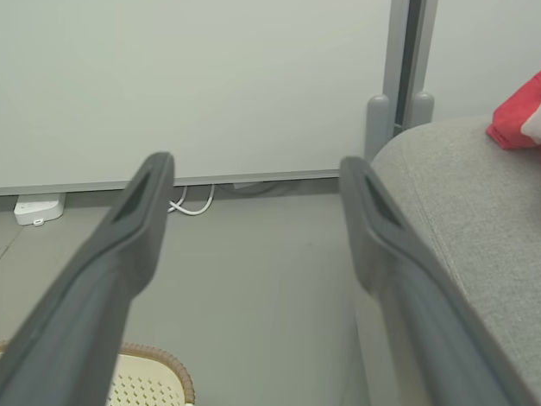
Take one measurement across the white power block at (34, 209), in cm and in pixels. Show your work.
Real size: about 10.1 cm
Opposite edges: (14, 209), (62, 209)
Size in the image = 62 - 14 = 48 px
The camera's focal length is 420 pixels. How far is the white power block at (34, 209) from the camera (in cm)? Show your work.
Depth = focal length * real size / size in the image = 420 * 10.1 / 48 = 88.4 cm
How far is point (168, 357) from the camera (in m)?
0.46
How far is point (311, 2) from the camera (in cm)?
68.5
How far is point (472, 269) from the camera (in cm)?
30.3
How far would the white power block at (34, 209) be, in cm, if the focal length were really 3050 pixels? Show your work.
Depth = focal length * real size / size in the image = 3050 * 10.1 / 48 = 641.8 cm
